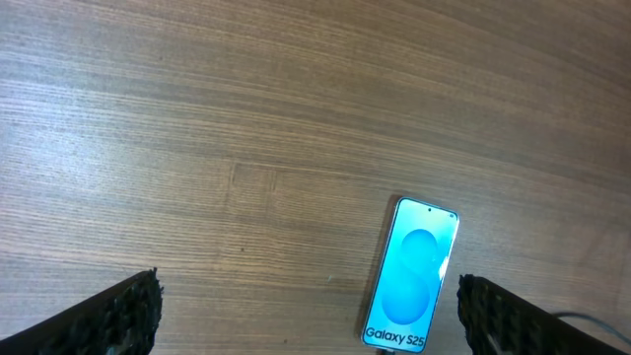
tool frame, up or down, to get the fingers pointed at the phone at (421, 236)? down
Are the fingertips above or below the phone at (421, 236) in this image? below
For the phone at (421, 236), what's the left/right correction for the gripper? right 0.10 m
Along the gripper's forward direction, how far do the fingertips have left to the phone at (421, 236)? 0.19 m
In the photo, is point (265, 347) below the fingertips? yes
